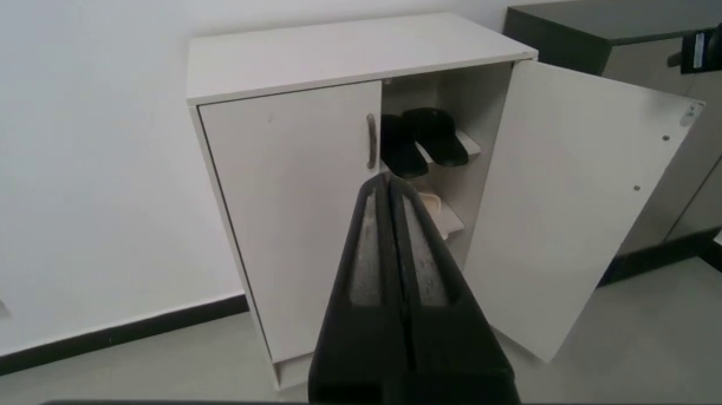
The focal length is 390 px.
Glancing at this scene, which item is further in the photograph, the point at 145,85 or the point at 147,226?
the point at 147,226

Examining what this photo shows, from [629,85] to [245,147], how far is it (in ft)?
1.513

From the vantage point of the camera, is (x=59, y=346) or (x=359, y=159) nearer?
(x=359, y=159)

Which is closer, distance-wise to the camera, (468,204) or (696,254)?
(468,204)

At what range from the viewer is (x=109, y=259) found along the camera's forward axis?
0.795m

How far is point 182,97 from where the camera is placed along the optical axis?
25.54 inches

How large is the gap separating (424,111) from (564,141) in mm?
271

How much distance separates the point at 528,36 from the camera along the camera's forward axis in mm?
711

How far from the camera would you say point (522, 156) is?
60.4 cm

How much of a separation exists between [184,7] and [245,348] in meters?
0.744

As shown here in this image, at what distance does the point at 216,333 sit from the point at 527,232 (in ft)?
2.509

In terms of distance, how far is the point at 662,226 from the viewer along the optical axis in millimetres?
1013

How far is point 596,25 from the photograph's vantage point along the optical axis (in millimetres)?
631

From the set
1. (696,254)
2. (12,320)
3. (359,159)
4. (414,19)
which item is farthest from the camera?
(696,254)

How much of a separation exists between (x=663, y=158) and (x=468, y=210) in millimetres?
353

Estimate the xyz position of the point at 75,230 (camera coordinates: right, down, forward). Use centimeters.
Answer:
(-55.1, 5.5, 73.5)

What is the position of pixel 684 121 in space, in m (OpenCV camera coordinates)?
(0.364, -0.092, 0.439)

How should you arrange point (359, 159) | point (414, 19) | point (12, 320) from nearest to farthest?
point (359, 159)
point (414, 19)
point (12, 320)

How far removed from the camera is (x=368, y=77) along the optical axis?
46.2cm

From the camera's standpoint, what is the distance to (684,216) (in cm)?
102.6

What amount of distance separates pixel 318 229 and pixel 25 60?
49.3 centimetres

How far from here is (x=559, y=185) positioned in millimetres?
581

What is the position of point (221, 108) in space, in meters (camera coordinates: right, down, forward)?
(-0.152, -0.103, 0.422)
